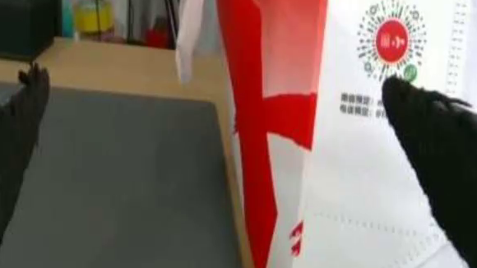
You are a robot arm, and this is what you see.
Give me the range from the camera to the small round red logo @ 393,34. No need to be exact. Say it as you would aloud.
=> Ten inches.
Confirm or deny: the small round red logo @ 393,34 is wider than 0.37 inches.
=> Yes.
